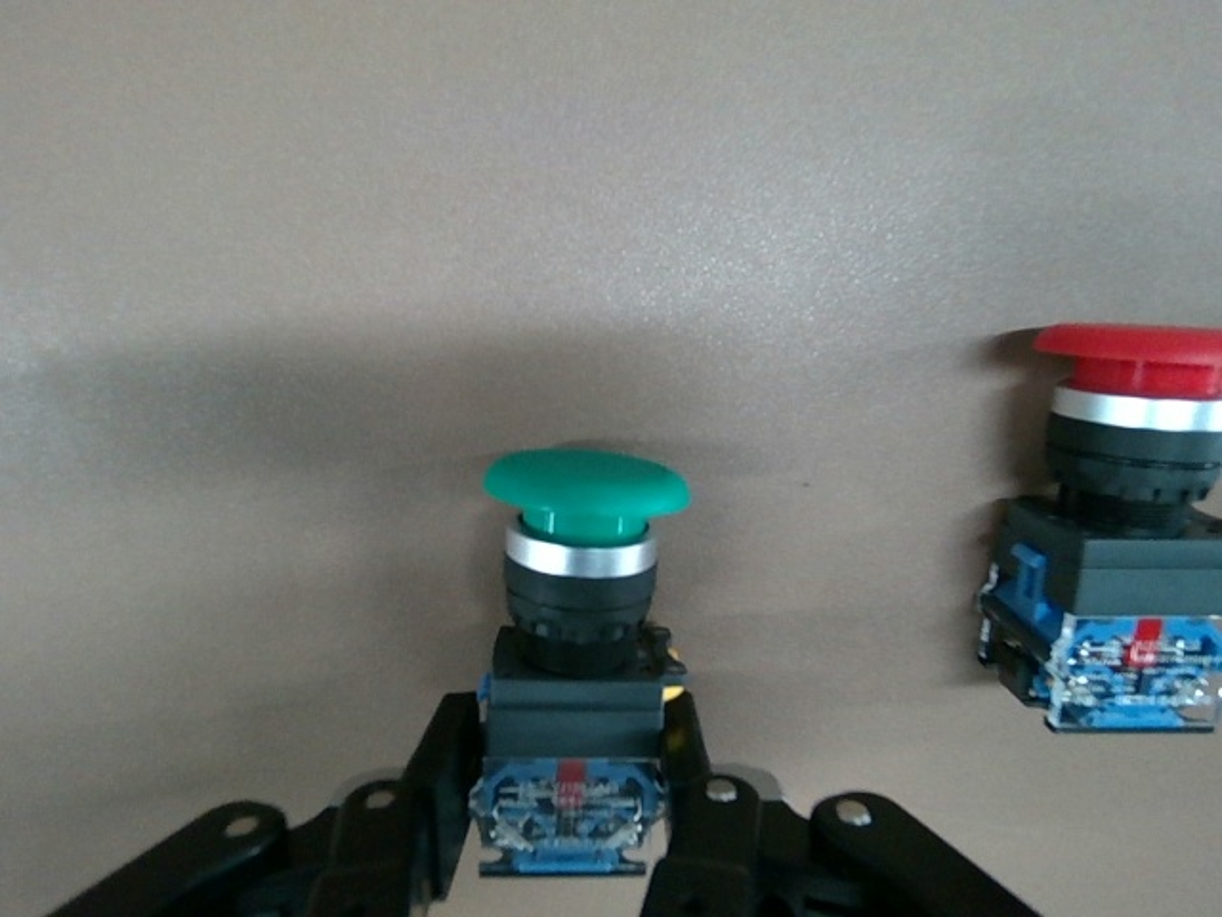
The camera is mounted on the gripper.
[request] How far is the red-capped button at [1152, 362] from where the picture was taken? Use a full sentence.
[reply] The camera sees the red-capped button at [1152, 362] at a depth of 13.0 cm.
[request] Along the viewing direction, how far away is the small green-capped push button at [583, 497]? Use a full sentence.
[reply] From where the picture was taken, the small green-capped push button at [583, 497] is about 13.1 cm away.
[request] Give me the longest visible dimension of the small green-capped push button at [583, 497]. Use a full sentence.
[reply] Measured end to end, the small green-capped push button at [583, 497] is approximately 3.5 cm.
